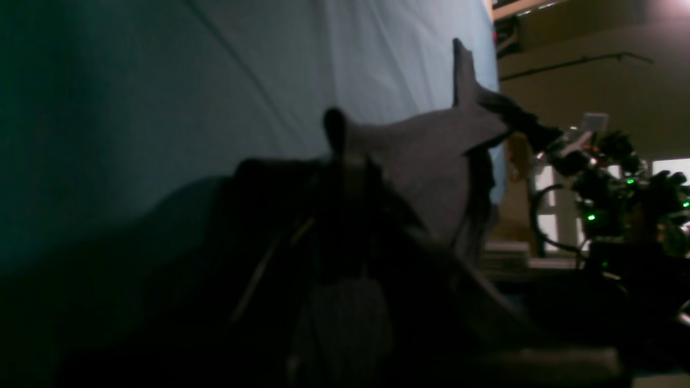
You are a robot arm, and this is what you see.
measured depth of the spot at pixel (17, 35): 80mm.
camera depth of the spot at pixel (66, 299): 86mm.
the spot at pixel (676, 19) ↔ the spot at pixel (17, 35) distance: 2767mm.
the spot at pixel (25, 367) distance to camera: 78mm.
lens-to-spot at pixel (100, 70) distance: 96mm.
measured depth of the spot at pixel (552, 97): 2038mm.
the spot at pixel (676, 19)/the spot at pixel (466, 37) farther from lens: The spot at pixel (676, 19).
